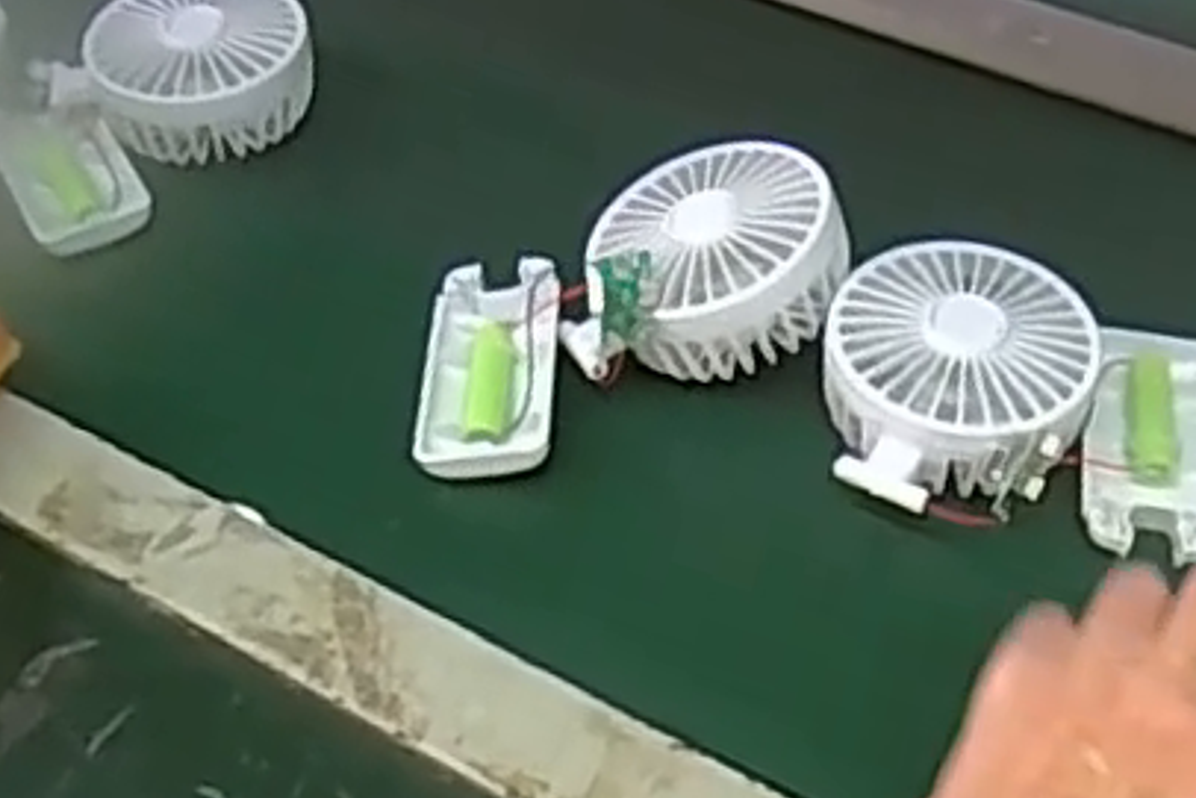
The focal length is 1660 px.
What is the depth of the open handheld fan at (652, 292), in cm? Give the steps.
Endpoints: (416, 398), (842, 208)
Actual span ≈ 16.1 cm
Apparent span = √((842 - 416)² + (398 - 208)²) = 466 px
Depth = focal length · actual span / apparent span = 1660 · 16.1 / 466 = 57.4 cm
